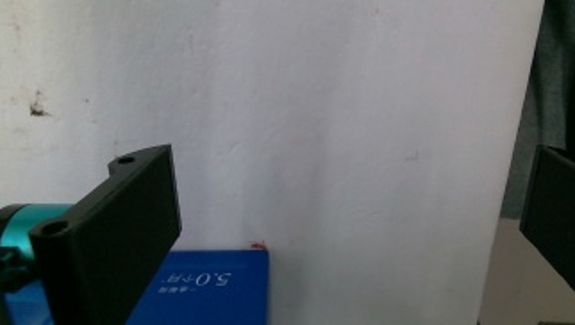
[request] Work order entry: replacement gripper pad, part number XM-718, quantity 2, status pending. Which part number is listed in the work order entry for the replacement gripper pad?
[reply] The part number listed is XM-718.
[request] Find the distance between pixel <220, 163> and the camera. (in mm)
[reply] 215 mm
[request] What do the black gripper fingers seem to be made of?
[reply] Black plastic, by appearance.
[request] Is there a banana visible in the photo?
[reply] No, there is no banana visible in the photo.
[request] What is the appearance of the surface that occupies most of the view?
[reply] It is a plain, whitish surface with a few small dark marks.
